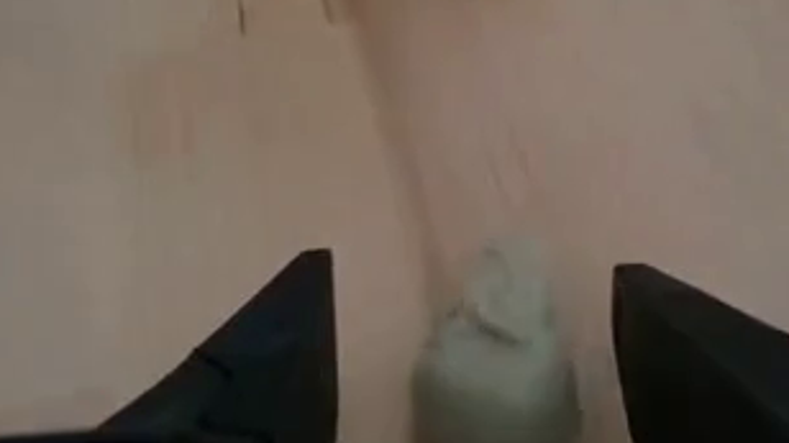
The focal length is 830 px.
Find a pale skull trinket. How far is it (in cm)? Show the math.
Pixel: (495, 390)
Edge pixels: (414, 392), (564, 349)
Span in pixels = √((564 - 414)² + (392 - 349)²) = 156 px
Physical span ≈ 2.1 cm
Distance = focal length × physical span / span in pixels = 830 × 2.1 / 156 = 11.2 cm
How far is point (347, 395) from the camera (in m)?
0.118
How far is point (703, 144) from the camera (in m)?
0.148
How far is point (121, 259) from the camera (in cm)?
13.0
